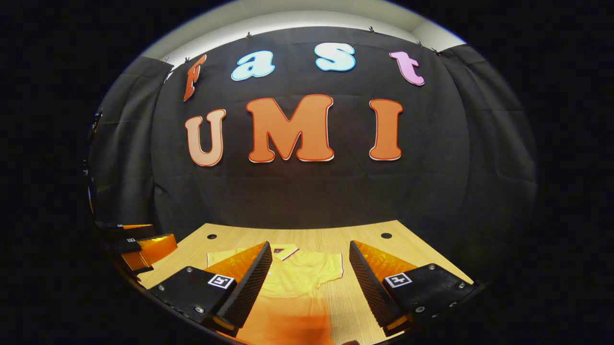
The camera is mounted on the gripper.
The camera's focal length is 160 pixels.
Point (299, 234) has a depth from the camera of 63.4 centimeters.
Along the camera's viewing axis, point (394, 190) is 62.2 centimeters out.
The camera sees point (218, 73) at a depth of 50.4 centimeters.
